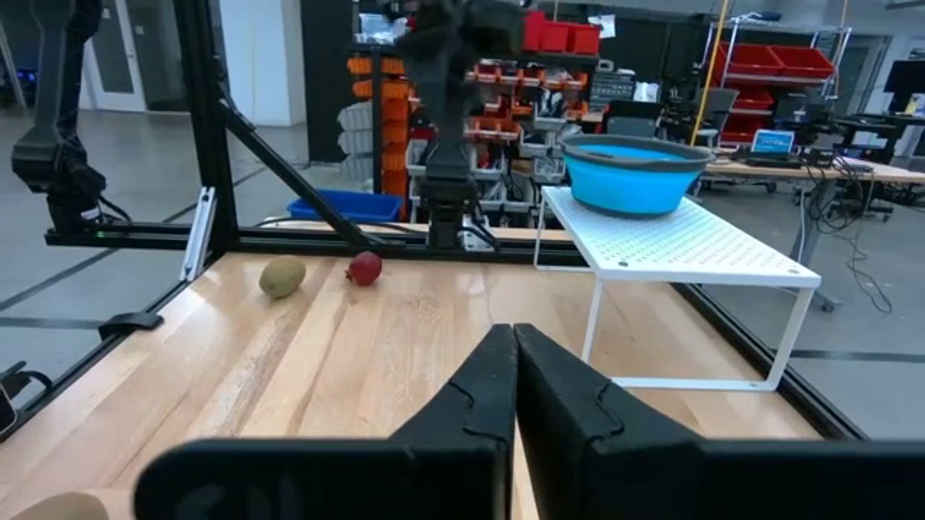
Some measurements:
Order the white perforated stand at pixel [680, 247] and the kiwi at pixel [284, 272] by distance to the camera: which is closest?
The white perforated stand, I think.
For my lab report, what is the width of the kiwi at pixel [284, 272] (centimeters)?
Maybe 6.2 cm.
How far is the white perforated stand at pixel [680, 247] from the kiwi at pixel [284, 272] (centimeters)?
That's roughly 49.1 cm.
